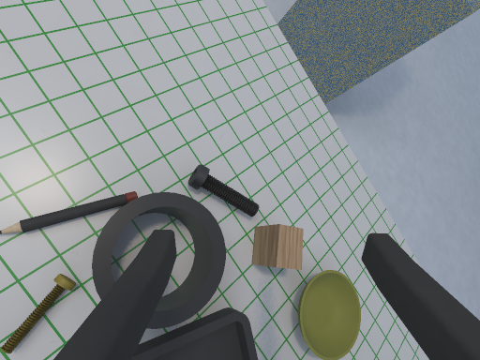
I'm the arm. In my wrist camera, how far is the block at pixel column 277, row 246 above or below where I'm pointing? The block at pixel column 277, row 246 is 0.087 metres down.
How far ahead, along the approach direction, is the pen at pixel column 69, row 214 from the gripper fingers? Approximately 0.081 metres.
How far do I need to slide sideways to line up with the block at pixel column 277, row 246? Maybe 0.022 metres to the right.
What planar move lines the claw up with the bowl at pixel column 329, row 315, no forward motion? Shift 0.092 metres to the right and 0.203 metres down.
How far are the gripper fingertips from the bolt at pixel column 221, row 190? That's about 0.151 metres.
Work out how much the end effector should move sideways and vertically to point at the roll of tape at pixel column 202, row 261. 0.047 metres to the left and 0.089 metres down should do it.
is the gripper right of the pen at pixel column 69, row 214 yes
